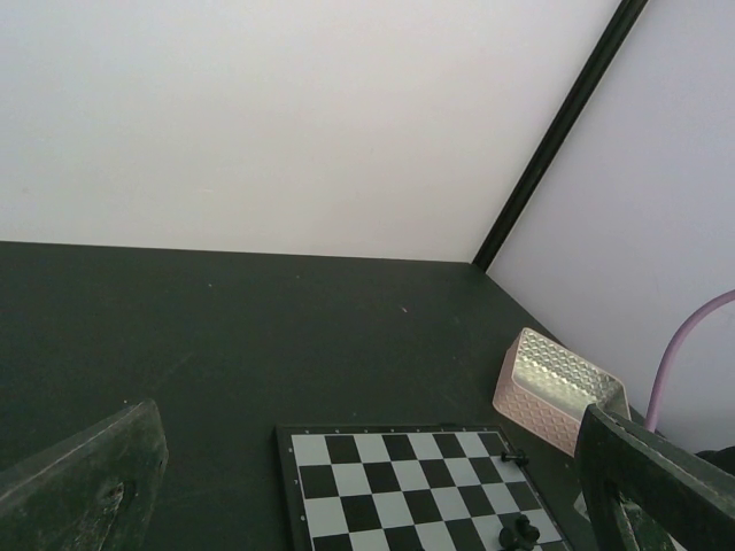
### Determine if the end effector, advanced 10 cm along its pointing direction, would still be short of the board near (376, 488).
Yes

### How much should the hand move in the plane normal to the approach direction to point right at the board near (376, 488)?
0.3 cm to the right, 27.6 cm down

